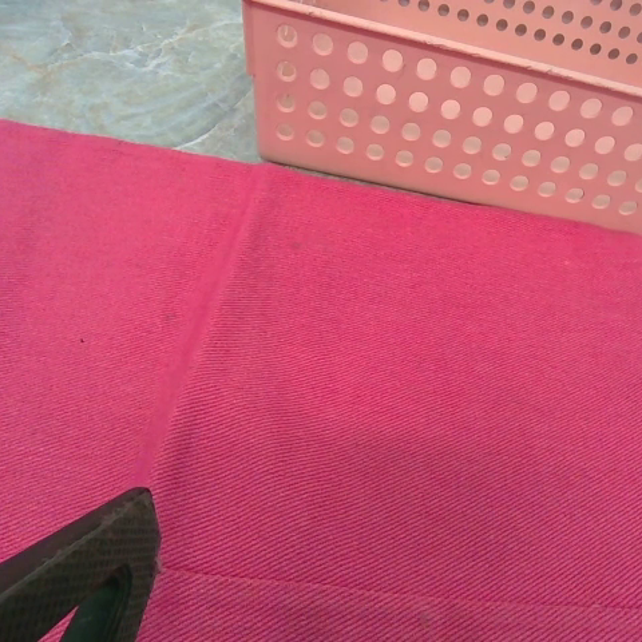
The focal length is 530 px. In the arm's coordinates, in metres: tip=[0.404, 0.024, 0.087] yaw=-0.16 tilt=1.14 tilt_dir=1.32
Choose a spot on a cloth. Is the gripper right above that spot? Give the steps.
Cloth: pixel (431, 308)
Spot straight below the gripper: (356, 603)
Error right in the image ≈ 0.028 m
Error up in the image ≈ 0.118 m
Image right, in the arm's axes = (cos(yaw), sin(yaw)) = (cos(-0.16), sin(-0.16)) = (0.987, -0.159)
Image up, in the arm's axes = (-sin(yaw), cos(yaw)) = (0.159, 0.987)
Move = error right × image right + error up × image up = 0.028 × (0.987, -0.159) + 0.118 × (0.159, 0.987) = (0.046, 0.112) m
Target = tip + move = (0.404, 0.024) + (0.046, 0.112) = (0.450, 0.136) m
Length of the move = √(0.046² + 0.112²) = 0.121 m
Lined up (within 0.02 m)? 0.121 ≥ 0.02, so no
